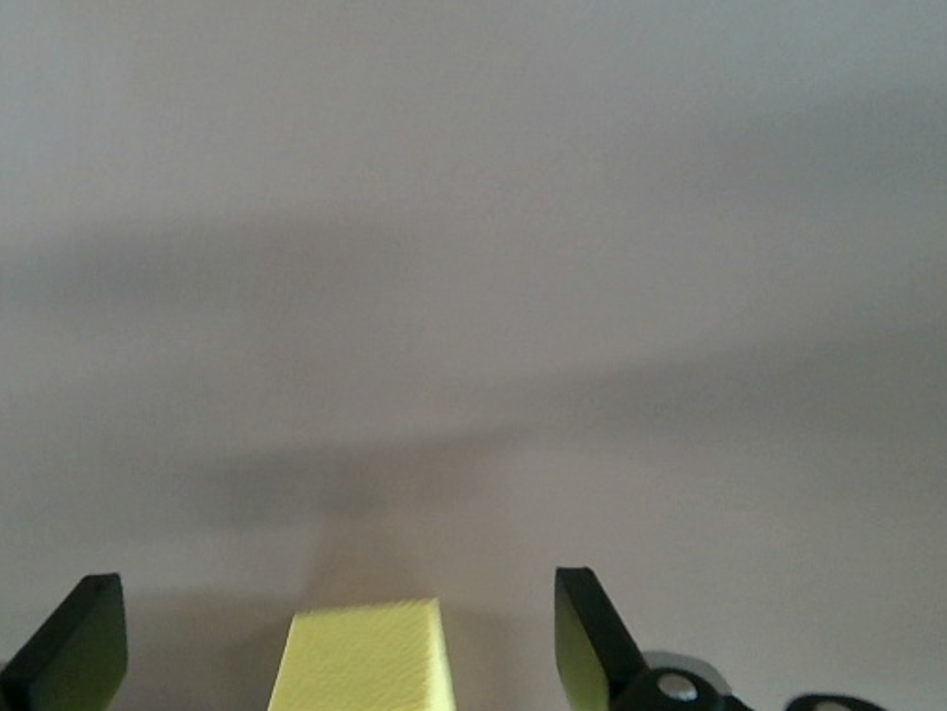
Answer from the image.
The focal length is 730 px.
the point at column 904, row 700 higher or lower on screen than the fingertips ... lower
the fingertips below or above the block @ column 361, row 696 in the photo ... above
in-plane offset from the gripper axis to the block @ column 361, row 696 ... right 0.1 inches, down 2.9 inches
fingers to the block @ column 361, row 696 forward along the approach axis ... 2.6 inches
